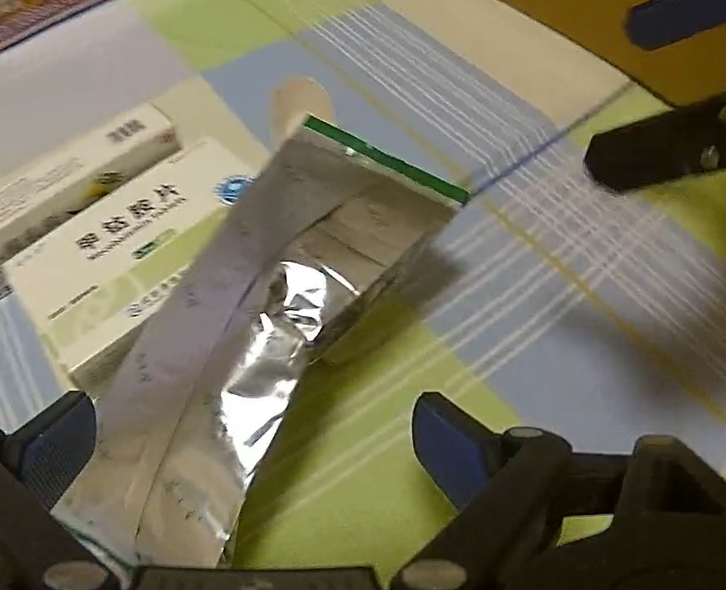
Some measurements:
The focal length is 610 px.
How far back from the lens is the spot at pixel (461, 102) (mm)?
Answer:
Around 332 millimetres.
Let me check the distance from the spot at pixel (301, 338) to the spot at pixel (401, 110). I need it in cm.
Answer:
Around 18.8 centimetres.
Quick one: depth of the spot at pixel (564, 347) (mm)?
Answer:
Around 247 millimetres.
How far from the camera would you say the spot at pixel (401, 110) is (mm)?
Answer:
Around 328 millimetres.
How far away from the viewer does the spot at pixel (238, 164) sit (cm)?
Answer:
Around 26.8 centimetres.
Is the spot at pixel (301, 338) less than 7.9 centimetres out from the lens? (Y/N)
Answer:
N.
